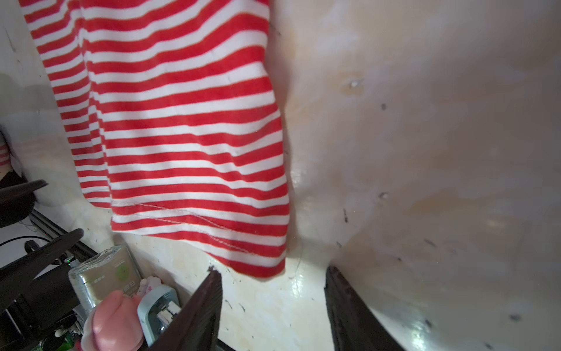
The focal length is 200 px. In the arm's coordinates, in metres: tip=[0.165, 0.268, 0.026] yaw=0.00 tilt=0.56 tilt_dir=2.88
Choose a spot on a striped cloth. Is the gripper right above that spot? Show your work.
Striped cloth: at (160, 82)
Where the gripper would land: (272, 277)
Offset right in the image ≈ -0.064 m
Offset up in the image ≈ 0.084 m
Image right, in the arm's axes = (cos(yaw), sin(yaw)) = (cos(0.00), sin(0.00)) = (1.000, 0.000)
Image up, in the arm's axes = (-sin(yaw), cos(yaw)) = (0.000, 1.000)
Move = offset right × image right + offset up × image up = -0.064 × (1.000, 0.000) + 0.084 × (0.000, 1.000) = (-0.064, 0.084) m
Goal = tip + move = (0.165, 0.268) + (-0.064, 0.084) = (0.101, 0.352) m
Length of the move = √((-0.064)² + 0.084²) = 0.106 m
Lined up (within 0.02 m)? 0.106 ≥ 0.02, so no
